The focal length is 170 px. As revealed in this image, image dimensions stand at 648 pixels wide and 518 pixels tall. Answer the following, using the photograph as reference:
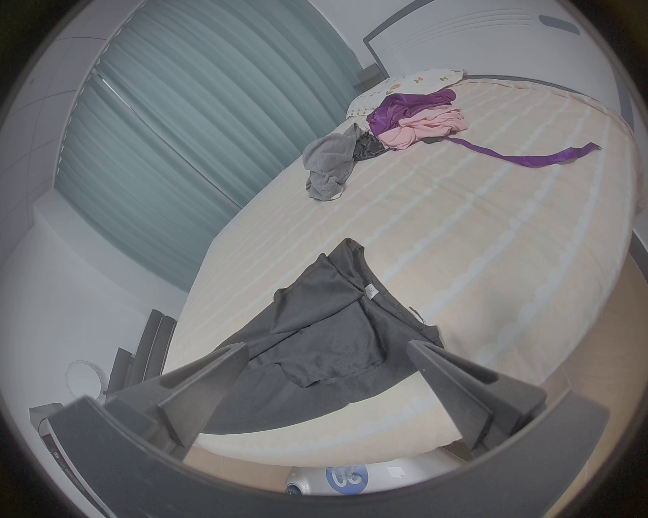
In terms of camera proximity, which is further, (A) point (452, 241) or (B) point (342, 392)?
(A) point (452, 241)

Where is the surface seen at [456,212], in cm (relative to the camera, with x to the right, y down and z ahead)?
(19.5, -6.9, 21.4)

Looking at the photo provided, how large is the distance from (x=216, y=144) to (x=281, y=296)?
160.8cm

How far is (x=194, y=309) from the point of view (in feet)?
2.294

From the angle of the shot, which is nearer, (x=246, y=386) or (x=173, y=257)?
(x=246, y=386)

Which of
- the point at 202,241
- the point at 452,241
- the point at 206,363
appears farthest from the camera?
the point at 202,241

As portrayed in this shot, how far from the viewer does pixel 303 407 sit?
7.14 inches

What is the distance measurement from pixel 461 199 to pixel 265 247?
511 millimetres

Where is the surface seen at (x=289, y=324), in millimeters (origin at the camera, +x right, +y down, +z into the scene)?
(-56, 105, 272)

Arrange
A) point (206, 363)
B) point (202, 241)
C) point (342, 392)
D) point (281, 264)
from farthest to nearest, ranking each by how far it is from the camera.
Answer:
point (202, 241), point (281, 264), point (342, 392), point (206, 363)

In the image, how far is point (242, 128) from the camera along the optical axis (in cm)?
116.6

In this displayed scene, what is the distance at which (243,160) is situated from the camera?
1.340 metres

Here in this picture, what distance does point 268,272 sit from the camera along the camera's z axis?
44.0cm

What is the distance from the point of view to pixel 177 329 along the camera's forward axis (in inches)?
29.18

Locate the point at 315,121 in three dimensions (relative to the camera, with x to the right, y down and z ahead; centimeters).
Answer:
(-6.8, -117.4, 125.4)

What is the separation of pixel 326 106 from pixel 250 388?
178.9cm

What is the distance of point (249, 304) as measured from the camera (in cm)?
41.0

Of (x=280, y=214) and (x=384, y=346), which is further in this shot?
(x=280, y=214)

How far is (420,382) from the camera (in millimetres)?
137

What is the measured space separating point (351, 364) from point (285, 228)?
0.433m

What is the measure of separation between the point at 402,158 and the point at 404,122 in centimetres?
10.4

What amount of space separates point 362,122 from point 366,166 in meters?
0.552

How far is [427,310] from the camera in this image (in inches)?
6.92
